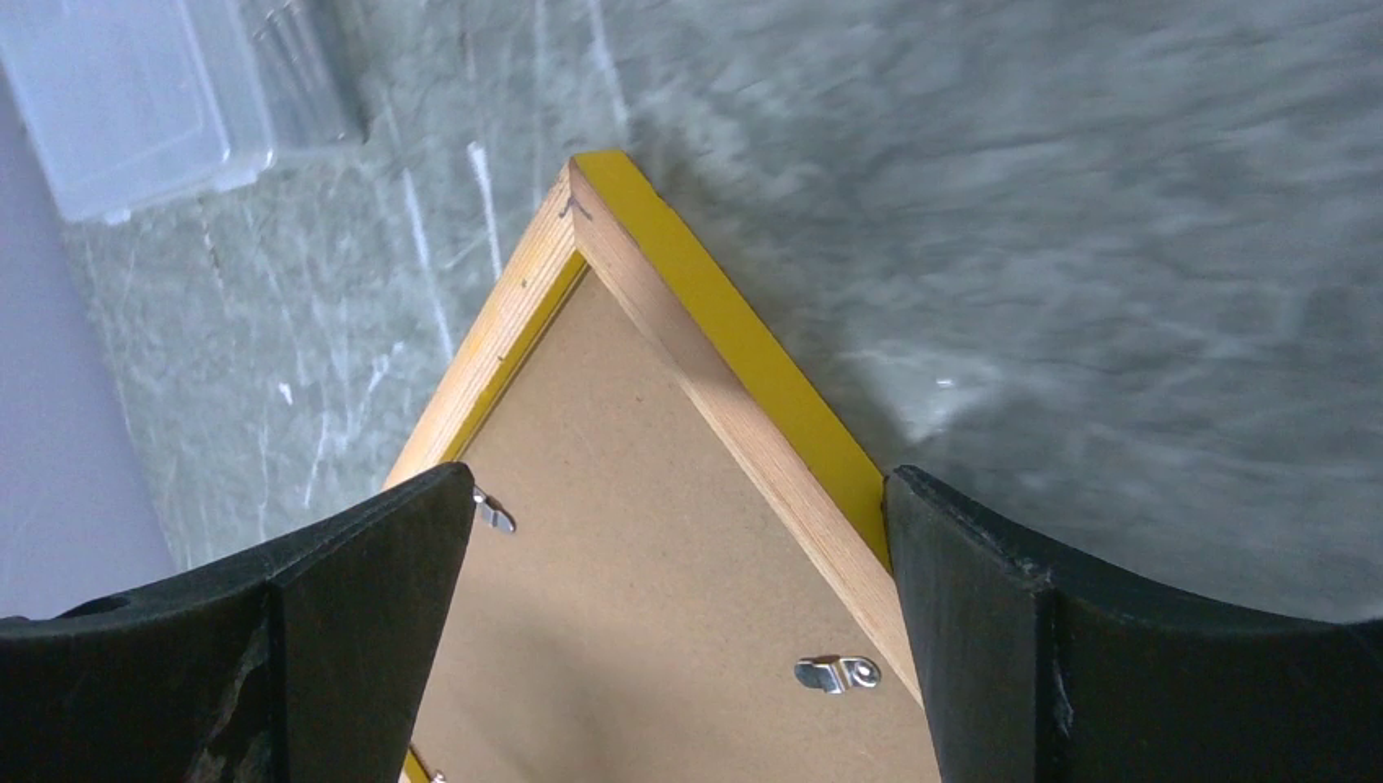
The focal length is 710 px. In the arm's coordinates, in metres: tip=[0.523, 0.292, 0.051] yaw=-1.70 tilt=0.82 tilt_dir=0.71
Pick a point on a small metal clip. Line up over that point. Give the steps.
Small metal clip: pixel (827, 672)
Going straight down, the gripper lands at: (731, 447)
Offset right in the picture ≈ 0.023 m
Offset up in the picture ≈ -0.061 m
Picture right, in the arm's axes = (cos(yaw), sin(yaw)) = (cos(-1.70), sin(-1.70)) = (-0.129, -0.992)
Picture up, in the arm's axes = (-sin(yaw), cos(yaw)) = (0.992, -0.129)
Move = offset right × picture right + offset up × picture up = 0.023 × (-0.129, -0.992) + (-0.061) × (0.992, -0.129) = (-0.063, -0.015) m
Goal = tip + move = (0.523, 0.292) + (-0.063, -0.015) = (0.460, 0.277) m
Distance to move = √((-0.063)² + (-0.015)²) = 0.065 m
Lined up before moving (within 0.02 m)? 0.065 ≥ 0.02, so no
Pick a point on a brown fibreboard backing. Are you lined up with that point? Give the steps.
Brown fibreboard backing: pixel (641, 612)
Going straight down, the gripper lands at: (731, 447)
Offset right in the picture ≈ -0.041 m
Offset up in the picture ≈ -0.072 m
Picture right, in the arm's axes = (cos(yaw), sin(yaw)) = (cos(-1.70), sin(-1.70)) = (-0.129, -0.992)
Picture up, in the arm's axes = (-sin(yaw), cos(yaw)) = (0.992, -0.129)
Move = offset right × picture right + offset up × picture up = -0.041 × (-0.129, -0.992) + (-0.072) × (0.992, -0.129) = (-0.066, 0.050) m
Goal = tip + move = (0.523, 0.292) + (-0.066, 0.050) = (0.457, 0.342) m
Distance to move = √((-0.066)² + 0.050²) = 0.083 m
Lined up (within 0.02 m)? 0.083 ≥ 0.02, so no
